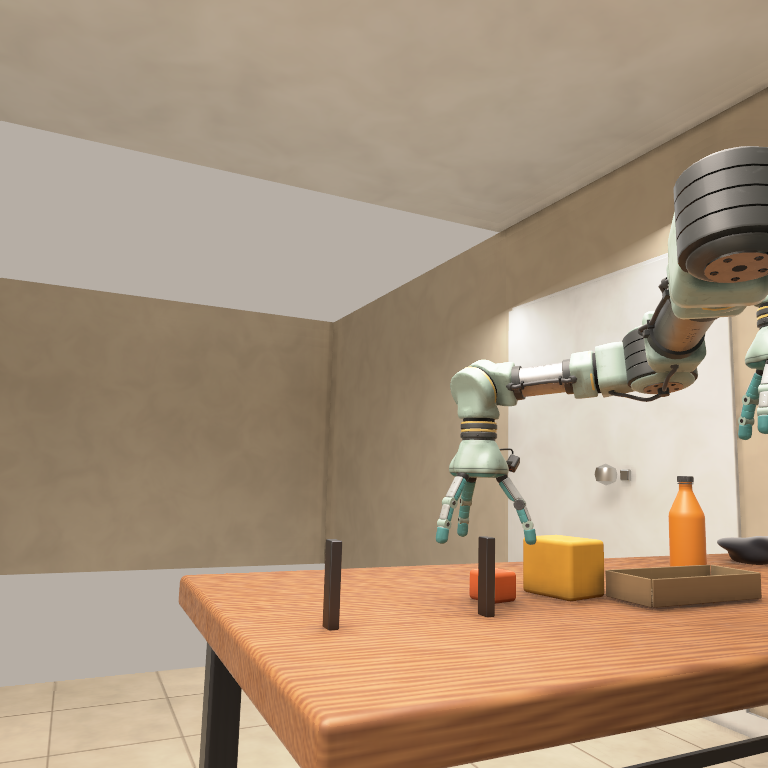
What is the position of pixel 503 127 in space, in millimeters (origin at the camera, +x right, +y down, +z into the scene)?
(586, -1258, 3146)

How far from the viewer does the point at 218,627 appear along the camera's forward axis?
0.908m

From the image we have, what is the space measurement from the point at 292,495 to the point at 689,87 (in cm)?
538.4

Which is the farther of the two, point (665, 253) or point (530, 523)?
point (665, 253)

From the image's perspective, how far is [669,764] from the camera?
173.3 centimetres

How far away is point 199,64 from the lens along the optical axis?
8.937 feet

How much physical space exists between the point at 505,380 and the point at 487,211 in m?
3.363

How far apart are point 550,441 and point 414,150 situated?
1.826 m

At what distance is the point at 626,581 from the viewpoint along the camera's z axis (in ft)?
3.589

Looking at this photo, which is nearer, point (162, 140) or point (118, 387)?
point (162, 140)

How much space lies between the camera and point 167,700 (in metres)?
2.787

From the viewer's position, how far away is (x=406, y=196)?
3965mm

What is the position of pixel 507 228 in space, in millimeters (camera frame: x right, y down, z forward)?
(851, -1072, 4424)

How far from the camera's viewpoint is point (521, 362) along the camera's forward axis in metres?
4.122

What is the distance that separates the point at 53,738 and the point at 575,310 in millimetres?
3194

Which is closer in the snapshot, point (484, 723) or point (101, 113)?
point (484, 723)

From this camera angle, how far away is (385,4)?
7.685ft

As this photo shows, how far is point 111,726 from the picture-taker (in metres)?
2.493

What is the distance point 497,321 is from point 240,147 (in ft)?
6.661

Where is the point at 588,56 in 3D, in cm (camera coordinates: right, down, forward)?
(82.8, -132.6, 259.8)

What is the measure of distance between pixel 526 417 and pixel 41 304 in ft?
15.554

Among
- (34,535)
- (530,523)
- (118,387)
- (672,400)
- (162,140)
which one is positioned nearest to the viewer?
(530,523)

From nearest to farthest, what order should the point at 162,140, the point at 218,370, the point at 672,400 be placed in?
the point at 672,400
the point at 162,140
the point at 218,370
